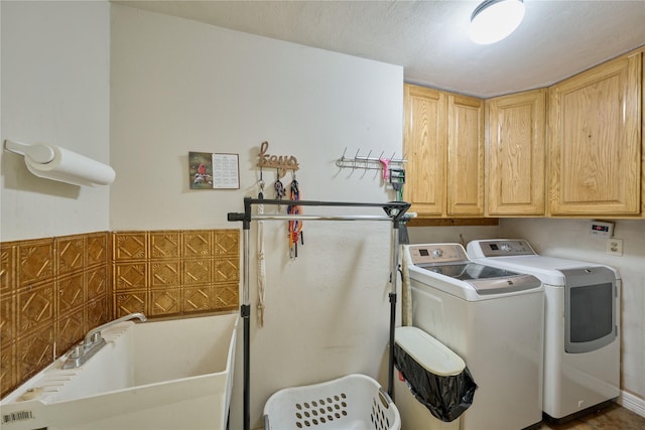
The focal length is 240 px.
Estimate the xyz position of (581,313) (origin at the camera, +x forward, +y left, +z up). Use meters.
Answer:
(1.46, -1.60, -0.61)

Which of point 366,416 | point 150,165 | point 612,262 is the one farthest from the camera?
point 612,262

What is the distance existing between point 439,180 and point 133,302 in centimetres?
201

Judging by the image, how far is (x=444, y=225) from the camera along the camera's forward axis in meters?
2.19

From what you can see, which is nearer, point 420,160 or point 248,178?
point 248,178

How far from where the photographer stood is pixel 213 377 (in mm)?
691

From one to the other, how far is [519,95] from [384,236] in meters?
1.58

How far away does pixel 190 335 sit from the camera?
1.12 metres

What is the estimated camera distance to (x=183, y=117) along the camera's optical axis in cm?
119

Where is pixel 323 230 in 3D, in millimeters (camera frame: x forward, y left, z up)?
(1421, -3, -91)

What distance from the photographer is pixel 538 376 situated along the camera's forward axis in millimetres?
1406

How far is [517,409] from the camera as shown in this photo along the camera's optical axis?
1347 mm

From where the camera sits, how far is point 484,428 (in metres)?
1.27

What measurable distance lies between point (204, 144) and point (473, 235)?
240 centimetres

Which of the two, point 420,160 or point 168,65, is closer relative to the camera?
point 168,65

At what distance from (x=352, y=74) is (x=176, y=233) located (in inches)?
54.0

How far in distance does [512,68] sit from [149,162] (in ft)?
7.46

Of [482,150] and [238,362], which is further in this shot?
[482,150]

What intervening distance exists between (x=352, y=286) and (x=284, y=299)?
0.42 metres

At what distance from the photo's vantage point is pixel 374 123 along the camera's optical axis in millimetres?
1529

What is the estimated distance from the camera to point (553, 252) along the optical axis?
2018 mm

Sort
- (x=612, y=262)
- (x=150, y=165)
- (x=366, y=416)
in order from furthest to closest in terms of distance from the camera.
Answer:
(x=612, y=262)
(x=366, y=416)
(x=150, y=165)

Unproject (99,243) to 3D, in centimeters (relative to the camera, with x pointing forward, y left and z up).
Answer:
(102, 96, -12)
